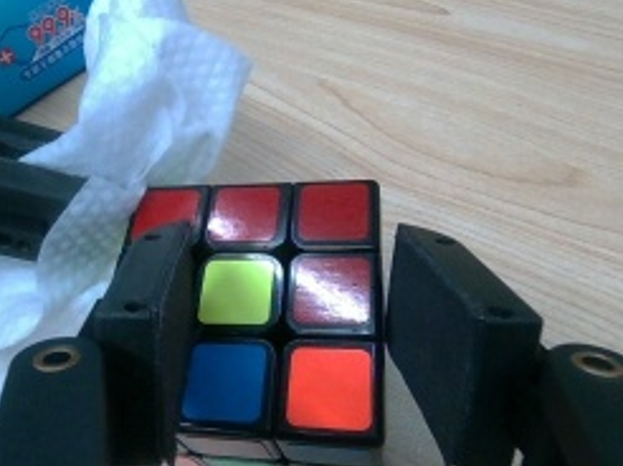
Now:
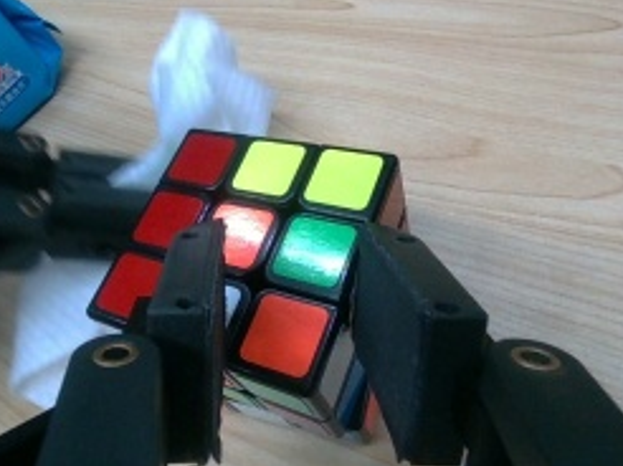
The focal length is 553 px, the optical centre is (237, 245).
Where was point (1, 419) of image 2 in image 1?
hidden
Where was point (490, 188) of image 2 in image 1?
[587, 221]
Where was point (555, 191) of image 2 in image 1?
out of view
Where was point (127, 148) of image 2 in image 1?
hidden
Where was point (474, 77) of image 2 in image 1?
[575, 105]
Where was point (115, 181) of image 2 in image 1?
moved
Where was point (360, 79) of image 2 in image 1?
[453, 88]
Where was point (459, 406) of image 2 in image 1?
on the gripper
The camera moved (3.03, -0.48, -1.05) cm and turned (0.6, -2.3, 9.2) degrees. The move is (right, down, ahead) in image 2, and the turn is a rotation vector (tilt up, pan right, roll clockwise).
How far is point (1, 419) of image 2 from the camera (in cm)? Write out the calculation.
Same point in image 1: hidden, so can't triangulate
Estimated depth ≈ 18.5 cm
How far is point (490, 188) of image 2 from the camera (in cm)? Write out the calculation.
Same point in image 1: (587, 221)
Lens distortion: small
Without the rotation = (587, 221) rotated by (-0.6, 2.3, -9.2) degrees = (610, 167)
Shift in x = 610 − 490 = 120 px
Pixels from centre = 610 − 237 = 373 px
Depth = (focal length × move right − pixels from centre × move ahead) / shift = (553 × 3.03 − 373 × (-1.05)) / 120 = (1675.59 − (-391.65)) / 120 = 2067.24 / 120 = 17.2 cm
